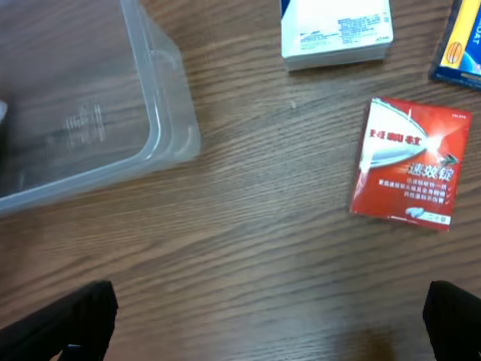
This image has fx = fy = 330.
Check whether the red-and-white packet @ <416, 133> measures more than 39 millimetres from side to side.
Yes.

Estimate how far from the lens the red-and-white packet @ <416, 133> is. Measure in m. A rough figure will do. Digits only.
0.23

